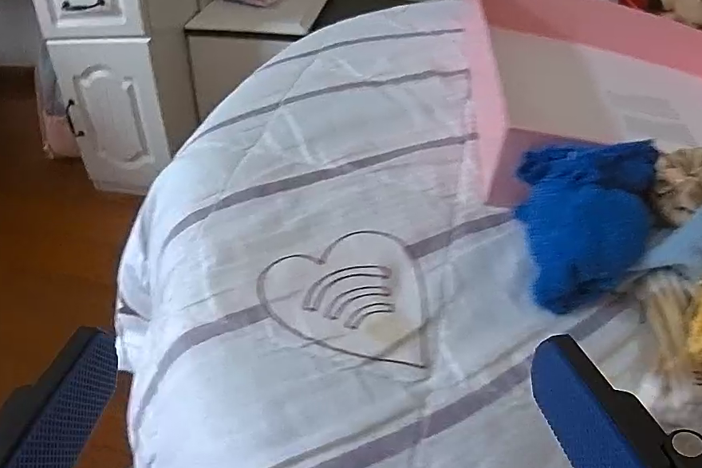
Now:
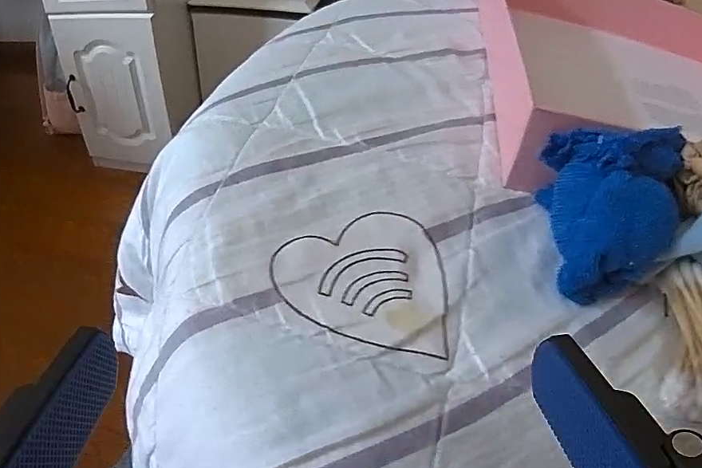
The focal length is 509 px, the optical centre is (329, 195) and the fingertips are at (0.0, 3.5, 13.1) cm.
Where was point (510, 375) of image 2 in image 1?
[487, 382]
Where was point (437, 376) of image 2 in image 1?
[416, 384]
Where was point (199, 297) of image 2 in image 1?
[194, 314]
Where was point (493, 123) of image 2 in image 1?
[474, 142]
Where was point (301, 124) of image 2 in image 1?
[289, 149]
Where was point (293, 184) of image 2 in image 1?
[280, 206]
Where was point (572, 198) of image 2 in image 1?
[546, 212]
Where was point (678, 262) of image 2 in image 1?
[653, 271]
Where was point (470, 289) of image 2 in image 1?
[448, 301]
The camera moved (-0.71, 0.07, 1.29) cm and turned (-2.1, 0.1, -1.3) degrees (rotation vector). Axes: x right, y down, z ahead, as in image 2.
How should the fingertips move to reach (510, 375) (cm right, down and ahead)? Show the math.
Match in image 1: (487, 382)
Lens distortion: too large to triangulate
Depth by eye ~ 16.2 cm
Right of the camera ~ 6.4 cm
Down from the camera ~ 6.3 cm
From the fingertips = (right, down, depth) - fingertips = (6.4, 6.3, 16.2) - (0.0, 3.5, 13.1) = (6.4, 2.8, 3.1) cm
Is that point where the fingertips would close? no
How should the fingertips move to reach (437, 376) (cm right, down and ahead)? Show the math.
Match in image 1: (416, 384)
Lens distortion: small
Corrected for the turn = (416, 384) rotated by (2.1, -0.1, 1.3) degrees = (410, 365)
Disparity in x = 410 - 437 = -27 px
Pixels from centre = 410 - 329 = 81 px
Depth = (focal length * move right - pixels from centre * move ahead) / disparity = (509 * (-0.71) - 81 * 1.29) / (-27) = (-361.39 - 104.49) / (-27) = -465.88 / (-27) = 17.3 cm
Right of the camera ~ 3.9 cm
Down from the camera ~ 6.5 cm
From the fingertips = (right, down, depth) - fingertips = (3.9, 6.5, 17.3) - (0.0, 3.5, 13.1) = (3.9, 3.0, 4.2) cm
Is that point where the fingertips would close? no
